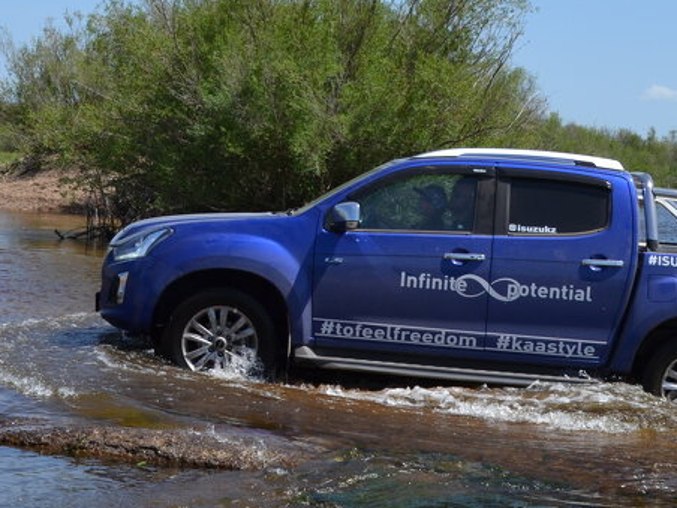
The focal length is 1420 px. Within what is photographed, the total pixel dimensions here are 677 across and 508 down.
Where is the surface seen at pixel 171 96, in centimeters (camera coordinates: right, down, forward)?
(-332, -313, 2791)

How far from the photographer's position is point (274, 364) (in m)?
11.5

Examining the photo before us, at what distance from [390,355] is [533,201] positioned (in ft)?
5.46

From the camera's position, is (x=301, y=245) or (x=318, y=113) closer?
(x=301, y=245)

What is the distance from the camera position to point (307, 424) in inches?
397

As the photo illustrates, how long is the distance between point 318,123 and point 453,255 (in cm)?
1416

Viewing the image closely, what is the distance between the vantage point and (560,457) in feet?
31.2

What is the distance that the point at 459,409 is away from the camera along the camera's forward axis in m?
11.0

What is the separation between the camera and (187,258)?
11441mm

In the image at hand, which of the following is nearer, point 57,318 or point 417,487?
point 417,487

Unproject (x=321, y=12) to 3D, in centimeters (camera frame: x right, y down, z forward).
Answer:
(-34, -470, 2748)

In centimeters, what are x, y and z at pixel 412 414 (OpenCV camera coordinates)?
(55, 120, 1083)

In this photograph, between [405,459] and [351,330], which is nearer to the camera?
[405,459]

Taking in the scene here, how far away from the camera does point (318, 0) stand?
90.6 ft

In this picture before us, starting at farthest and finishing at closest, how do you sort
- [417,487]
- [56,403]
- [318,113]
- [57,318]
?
[318,113] → [57,318] → [56,403] → [417,487]

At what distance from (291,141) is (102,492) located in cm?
1793

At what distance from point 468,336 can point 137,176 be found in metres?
19.6

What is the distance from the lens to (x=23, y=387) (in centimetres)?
1110

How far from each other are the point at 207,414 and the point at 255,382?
1202mm

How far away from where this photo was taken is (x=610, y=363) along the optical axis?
1114 cm

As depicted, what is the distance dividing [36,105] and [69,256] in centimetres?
2088

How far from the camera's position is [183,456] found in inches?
342

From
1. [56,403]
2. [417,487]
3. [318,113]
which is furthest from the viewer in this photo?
[318,113]
